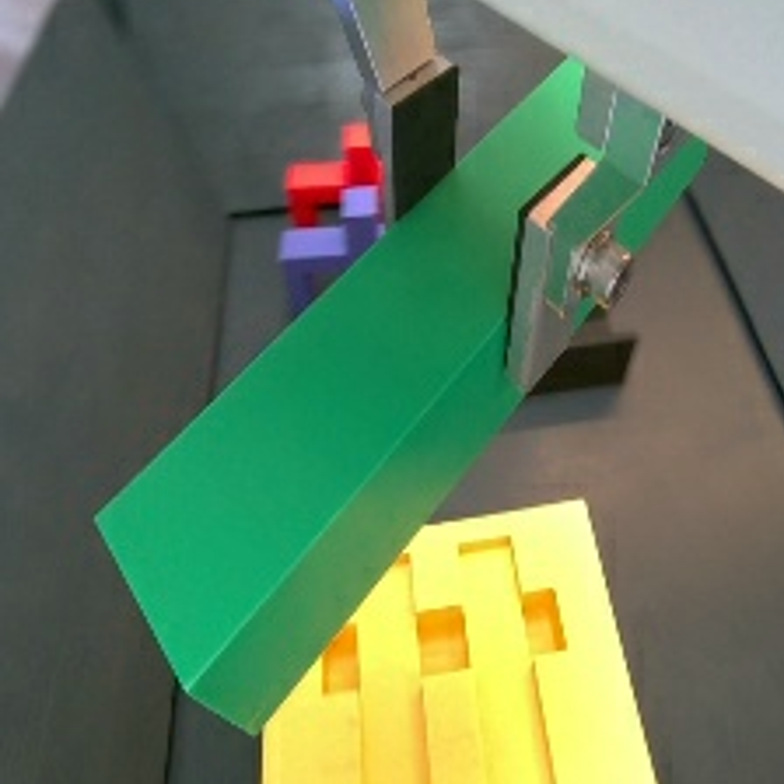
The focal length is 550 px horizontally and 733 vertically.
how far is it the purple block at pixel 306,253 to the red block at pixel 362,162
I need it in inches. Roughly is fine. 4 inches.
